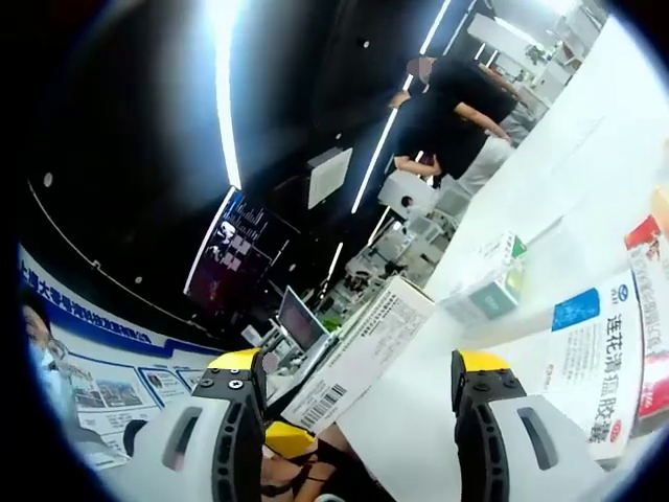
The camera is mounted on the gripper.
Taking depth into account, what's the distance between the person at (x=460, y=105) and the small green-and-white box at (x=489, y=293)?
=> 144.7 cm
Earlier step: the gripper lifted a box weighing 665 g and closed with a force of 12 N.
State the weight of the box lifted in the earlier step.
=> 665 g
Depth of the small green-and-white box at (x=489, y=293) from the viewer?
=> 23.5 cm
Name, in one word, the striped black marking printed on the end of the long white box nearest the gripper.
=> Barcode
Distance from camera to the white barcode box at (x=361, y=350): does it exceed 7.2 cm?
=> yes
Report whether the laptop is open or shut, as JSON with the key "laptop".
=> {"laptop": "open"}
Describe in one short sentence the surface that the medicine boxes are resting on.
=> They are on a smooth white tabletop.
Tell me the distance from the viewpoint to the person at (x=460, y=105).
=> 109.7 cm
